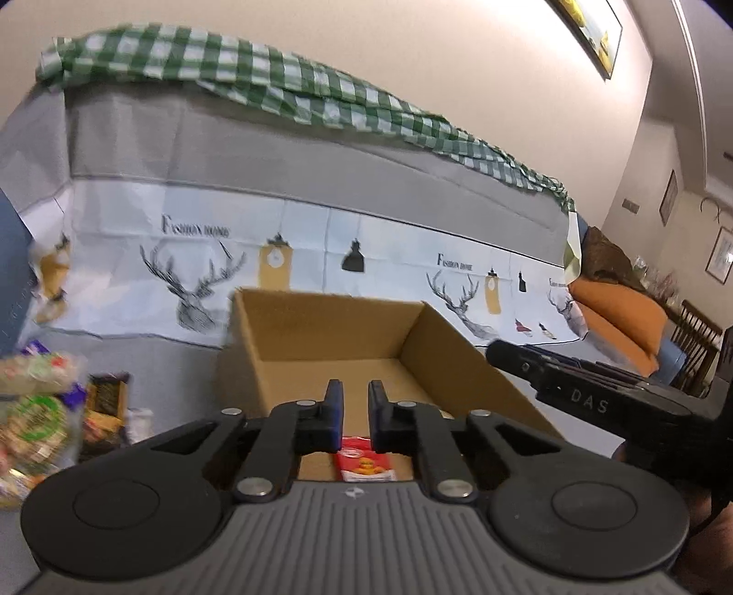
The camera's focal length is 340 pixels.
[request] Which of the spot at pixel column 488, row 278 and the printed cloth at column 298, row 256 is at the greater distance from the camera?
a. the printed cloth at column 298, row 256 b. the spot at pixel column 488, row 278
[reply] b. the spot at pixel column 488, row 278
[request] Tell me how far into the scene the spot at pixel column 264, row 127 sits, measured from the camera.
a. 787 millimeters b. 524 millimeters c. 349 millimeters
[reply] b. 524 millimeters
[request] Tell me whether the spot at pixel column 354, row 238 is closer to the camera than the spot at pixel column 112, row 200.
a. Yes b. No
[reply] b. No
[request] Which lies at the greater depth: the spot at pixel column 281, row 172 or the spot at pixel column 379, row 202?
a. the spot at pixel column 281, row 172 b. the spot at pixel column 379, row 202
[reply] b. the spot at pixel column 379, row 202
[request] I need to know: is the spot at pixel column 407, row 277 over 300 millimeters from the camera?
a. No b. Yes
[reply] b. Yes
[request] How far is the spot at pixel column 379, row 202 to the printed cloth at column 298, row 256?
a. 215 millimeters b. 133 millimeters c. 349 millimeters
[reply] a. 215 millimeters
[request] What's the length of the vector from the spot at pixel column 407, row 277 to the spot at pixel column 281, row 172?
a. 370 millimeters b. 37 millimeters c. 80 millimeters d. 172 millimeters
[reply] a. 370 millimeters
